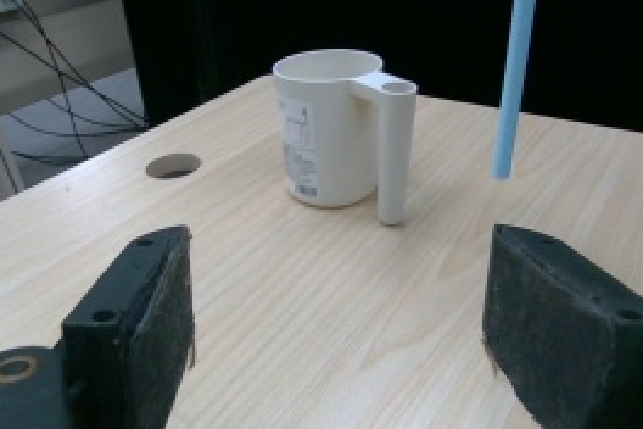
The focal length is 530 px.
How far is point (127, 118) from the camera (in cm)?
177.9
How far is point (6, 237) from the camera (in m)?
0.387
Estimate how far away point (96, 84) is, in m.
1.684
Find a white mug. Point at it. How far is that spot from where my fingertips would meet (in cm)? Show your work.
Where the fingertips would meet: at (342, 259), depth ≈ 11.4 cm
White mug: at (344, 103), depth ≈ 33.8 cm
Ahead = object depth − fingertip depth = 33.8 − 11.4 = 22.4 cm
Right of the fingertips ≈ 2.1 cm
Down from the fingertips ≈ -8.5 cm
Straight-line distance = √(ahead² + right² + down²) = √(22.4² + 2.1² + (-8.5)²) = 24.1 cm
